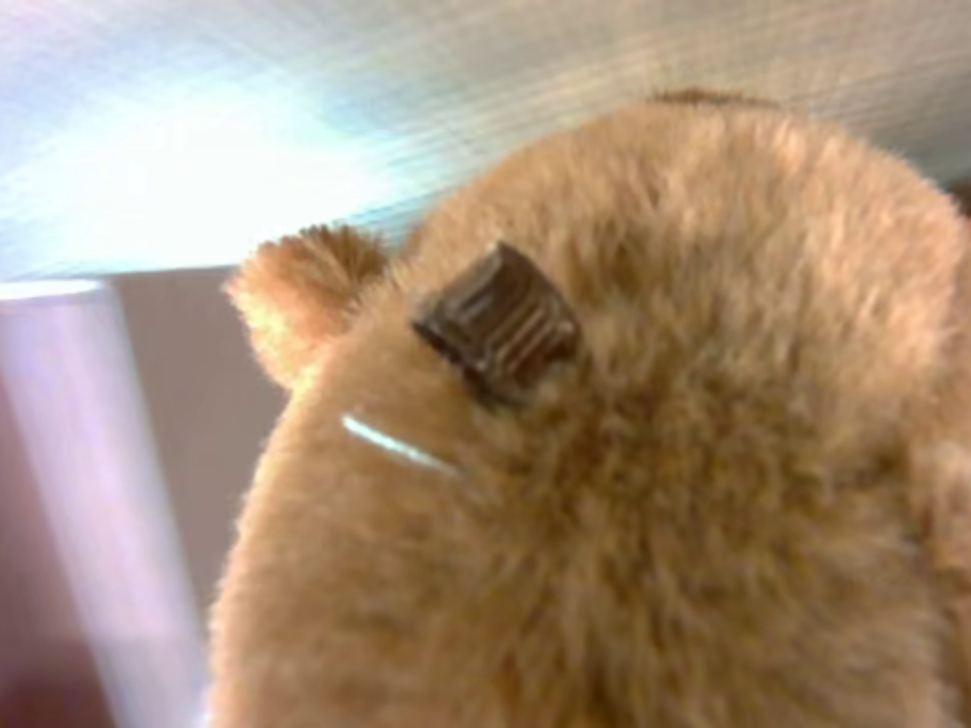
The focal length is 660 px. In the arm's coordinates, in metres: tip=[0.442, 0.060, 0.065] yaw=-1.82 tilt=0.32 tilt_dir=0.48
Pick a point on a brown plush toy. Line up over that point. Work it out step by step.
Brown plush toy: at (628, 512)
Spot straight below the gripper: (640, 443)
Gap right in the picture ≈ 0.011 m
Gap up in the picture ≈ 0.026 m (as if seen from straight overhead; perspective puts the point's pixel below the landing spot)
Picture right, in the arm's axes = (cos(yaw), sin(yaw)) = (cos(-1.82), sin(-1.82)) = (-0.247, -0.969)
Picture up, in the arm's axes = (-sin(yaw), cos(yaw)) = (0.969, -0.247)
Move = gap right × picture right + gap up × picture up = 0.011 × (-0.247, -0.969) + 0.026 × (0.969, -0.247) = (0.022, -0.017) m
Goal = tip + move = (0.442, 0.060) + (0.022, -0.017) = (0.464, 0.043) m
Length of the move = √(0.022² + (-0.017)²) = 0.028 m
Lined up before moving (within 0.02 m)? 0.028 ≥ 0.02, so no
